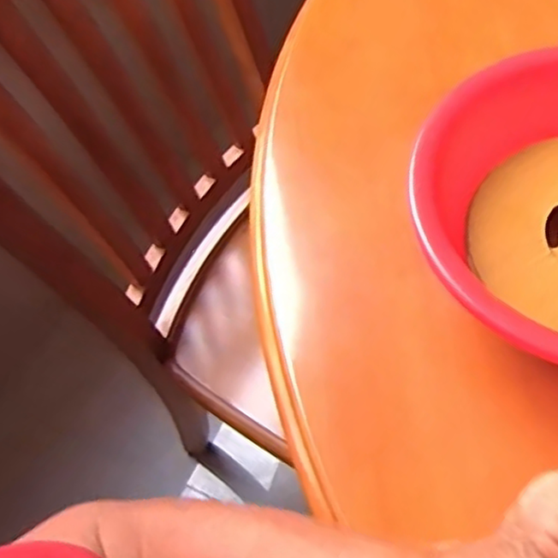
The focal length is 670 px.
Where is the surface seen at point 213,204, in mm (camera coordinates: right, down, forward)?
(-79, -95, 861)

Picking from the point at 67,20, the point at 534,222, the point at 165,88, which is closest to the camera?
the point at 534,222

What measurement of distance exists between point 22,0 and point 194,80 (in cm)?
22.5

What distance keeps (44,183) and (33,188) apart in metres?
0.021

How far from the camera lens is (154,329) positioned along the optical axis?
80.2 cm

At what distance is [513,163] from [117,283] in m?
0.483

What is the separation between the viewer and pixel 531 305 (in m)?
0.375

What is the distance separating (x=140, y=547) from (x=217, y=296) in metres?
0.585

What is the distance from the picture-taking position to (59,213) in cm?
69.0

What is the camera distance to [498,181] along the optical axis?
0.416 metres

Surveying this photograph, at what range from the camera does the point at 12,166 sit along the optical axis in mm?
627

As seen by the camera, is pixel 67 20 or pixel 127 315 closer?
pixel 67 20

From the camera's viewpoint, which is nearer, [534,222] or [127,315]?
[534,222]

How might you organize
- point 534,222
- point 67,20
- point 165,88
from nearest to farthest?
1. point 534,222
2. point 67,20
3. point 165,88

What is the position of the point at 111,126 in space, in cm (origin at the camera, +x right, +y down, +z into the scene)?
(-17.5, -16.4, 74.3)

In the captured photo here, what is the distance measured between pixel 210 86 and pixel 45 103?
0.679ft

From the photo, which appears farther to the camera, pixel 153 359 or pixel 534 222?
pixel 153 359

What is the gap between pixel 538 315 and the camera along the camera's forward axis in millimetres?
372

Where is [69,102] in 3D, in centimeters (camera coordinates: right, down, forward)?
(-20.3, -17.5, 69.2)

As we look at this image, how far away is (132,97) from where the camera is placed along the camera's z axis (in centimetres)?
74.8

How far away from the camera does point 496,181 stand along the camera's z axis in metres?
0.416

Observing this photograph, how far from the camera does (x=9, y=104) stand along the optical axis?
625mm
